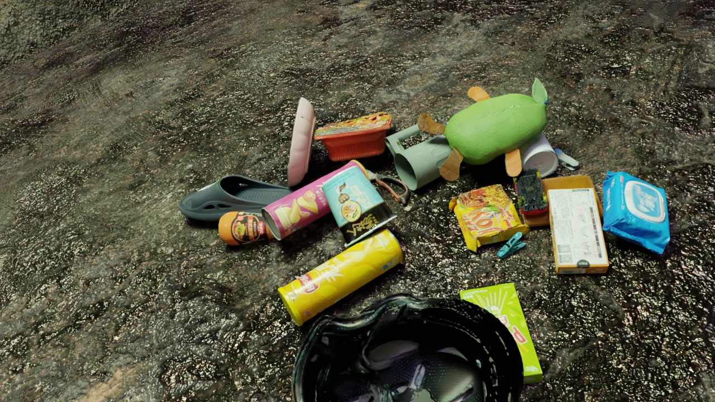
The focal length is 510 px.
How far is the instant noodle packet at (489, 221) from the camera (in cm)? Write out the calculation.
Opposite edges: (461, 230), (514, 205)
True size ≈ 10.6 cm
Apparent size = sqrt((514 - 461)^2 + (230 - 205)^2) = 59 px
Distance = focal length * true size / apparent size = 510 * 10.6 / 59 = 91.6 cm
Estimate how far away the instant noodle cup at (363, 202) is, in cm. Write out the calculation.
Opposite edges: (334, 175), (371, 232)
True size ≈ 12.3 cm
Apparent size = sqrt((371 - 334)^2 + (232 - 175)^2) = 68 px
Distance = focal length * true size / apparent size = 510 * 12.3 / 68 = 92.2 cm
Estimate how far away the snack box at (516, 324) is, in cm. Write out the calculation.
Opposite edges: (472, 288), (541, 381)
True size ≈ 17.0 cm
Apparent size = sqrt((541 - 472)^2 + (381 - 288)^2) = 116 px
Distance = focal length * true size / apparent size = 510 * 17.0 / 116 = 74.7 cm
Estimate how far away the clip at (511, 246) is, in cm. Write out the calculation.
Opposite edges: (498, 256), (522, 234)
True size ≈ 5.6 cm
Apparent size = sqrt((522 - 498)^2 + (256 - 234)^2) = 33 px
Distance = focal length * true size / apparent size = 510 * 5.6 / 33 = 86.5 cm
